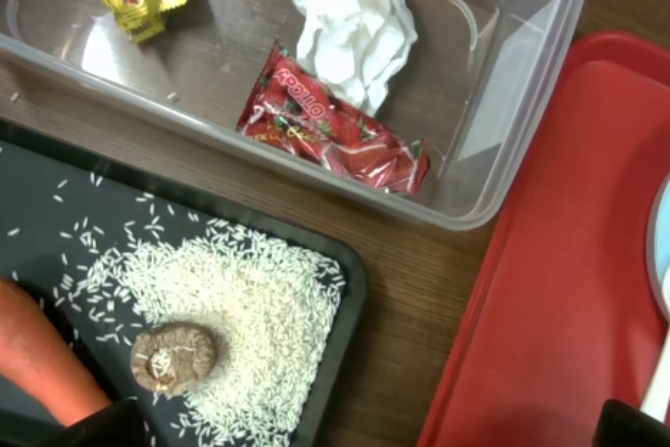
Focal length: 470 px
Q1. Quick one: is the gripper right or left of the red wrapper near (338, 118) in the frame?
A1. right

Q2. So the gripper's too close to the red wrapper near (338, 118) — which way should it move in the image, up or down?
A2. down

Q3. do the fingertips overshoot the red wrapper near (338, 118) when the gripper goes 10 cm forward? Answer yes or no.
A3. no

